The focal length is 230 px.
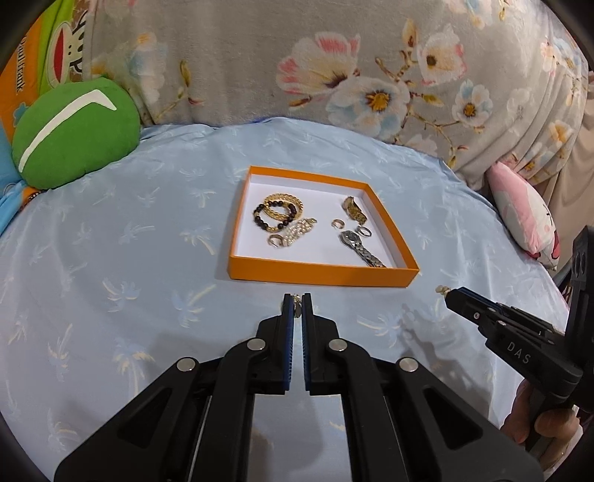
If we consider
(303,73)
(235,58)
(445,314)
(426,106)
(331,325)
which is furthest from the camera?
(426,106)

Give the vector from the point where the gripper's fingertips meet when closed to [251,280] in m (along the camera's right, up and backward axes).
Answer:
(-0.045, -0.004, -0.090)

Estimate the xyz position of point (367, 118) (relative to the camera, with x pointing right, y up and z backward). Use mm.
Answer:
(186, 325, -523)

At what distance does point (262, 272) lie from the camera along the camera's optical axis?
21.3cm

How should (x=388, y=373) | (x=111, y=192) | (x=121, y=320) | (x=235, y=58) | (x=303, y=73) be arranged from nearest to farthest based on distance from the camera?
(x=388, y=373)
(x=121, y=320)
(x=111, y=192)
(x=235, y=58)
(x=303, y=73)

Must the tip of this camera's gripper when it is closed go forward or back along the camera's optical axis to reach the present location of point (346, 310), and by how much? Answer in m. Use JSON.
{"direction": "forward", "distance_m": 0.086}

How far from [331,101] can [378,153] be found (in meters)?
0.177

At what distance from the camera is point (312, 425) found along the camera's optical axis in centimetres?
12.8

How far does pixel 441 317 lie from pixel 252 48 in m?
0.597

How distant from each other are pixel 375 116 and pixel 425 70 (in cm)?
20.3

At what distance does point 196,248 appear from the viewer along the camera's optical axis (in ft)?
0.783

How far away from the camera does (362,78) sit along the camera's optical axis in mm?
431

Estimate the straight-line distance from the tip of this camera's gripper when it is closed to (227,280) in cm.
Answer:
11.0

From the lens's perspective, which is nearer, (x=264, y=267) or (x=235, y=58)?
(x=264, y=267)

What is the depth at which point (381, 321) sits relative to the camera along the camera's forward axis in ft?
0.696

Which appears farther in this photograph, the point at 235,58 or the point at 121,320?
the point at 235,58

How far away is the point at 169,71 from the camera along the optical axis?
1.172 ft

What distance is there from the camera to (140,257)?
0.209 meters

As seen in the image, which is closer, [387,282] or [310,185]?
[387,282]

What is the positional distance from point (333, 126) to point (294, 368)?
56.7cm

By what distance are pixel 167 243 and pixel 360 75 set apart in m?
0.534

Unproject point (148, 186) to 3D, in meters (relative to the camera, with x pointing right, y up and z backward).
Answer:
(-0.243, 0.089, -0.309)

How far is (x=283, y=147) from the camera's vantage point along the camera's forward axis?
0.466m

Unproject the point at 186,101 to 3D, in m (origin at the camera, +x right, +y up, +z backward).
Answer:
(-0.268, 0.341, -0.433)

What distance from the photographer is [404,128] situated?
54.7cm

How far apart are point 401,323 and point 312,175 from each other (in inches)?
10.40

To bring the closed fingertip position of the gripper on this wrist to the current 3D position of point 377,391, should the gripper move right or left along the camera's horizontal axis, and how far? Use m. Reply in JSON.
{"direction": "right", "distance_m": 0.023}
